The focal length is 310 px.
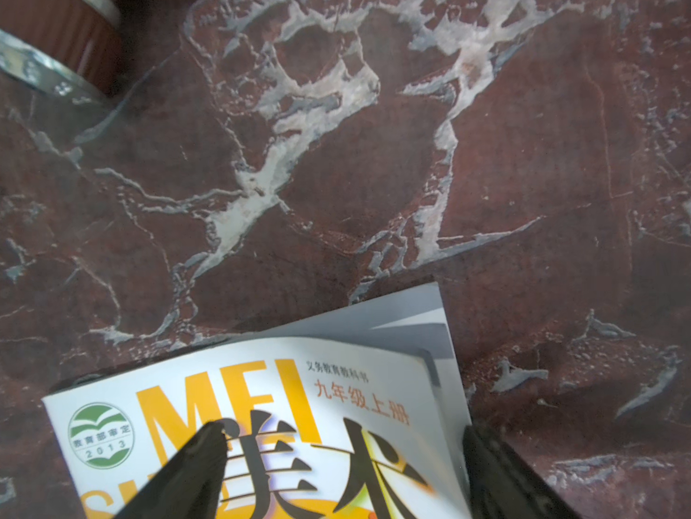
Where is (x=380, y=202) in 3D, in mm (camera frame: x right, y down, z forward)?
(15, -23, 134)

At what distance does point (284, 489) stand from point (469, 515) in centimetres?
8.0

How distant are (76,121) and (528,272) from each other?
0.204 metres

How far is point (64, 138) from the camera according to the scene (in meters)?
0.132

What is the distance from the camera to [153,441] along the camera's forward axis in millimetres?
141

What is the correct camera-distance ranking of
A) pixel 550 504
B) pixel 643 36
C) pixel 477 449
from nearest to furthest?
pixel 550 504, pixel 477 449, pixel 643 36

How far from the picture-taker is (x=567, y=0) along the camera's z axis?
0.413 feet

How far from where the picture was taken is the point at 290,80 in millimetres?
129

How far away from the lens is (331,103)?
0.427 feet

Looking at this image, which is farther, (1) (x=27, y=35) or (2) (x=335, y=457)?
(2) (x=335, y=457)

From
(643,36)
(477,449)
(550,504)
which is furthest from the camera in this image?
(643,36)

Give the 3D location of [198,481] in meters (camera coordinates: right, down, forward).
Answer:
(-0.037, 0.052, 0.078)

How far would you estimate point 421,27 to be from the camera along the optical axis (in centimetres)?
12.7

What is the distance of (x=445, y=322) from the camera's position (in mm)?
139

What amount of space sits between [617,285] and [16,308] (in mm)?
269

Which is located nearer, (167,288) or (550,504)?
(550,504)

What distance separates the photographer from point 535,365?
14.2 cm

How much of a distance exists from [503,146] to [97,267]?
0.601 ft

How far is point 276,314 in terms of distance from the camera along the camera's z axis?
0.140 m

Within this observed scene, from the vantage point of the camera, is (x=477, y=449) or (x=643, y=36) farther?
(x=643, y=36)

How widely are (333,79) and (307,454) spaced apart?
148 millimetres

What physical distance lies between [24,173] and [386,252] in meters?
0.160

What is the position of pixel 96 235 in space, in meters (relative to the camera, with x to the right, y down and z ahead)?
(-0.110, -0.010, 0.136)
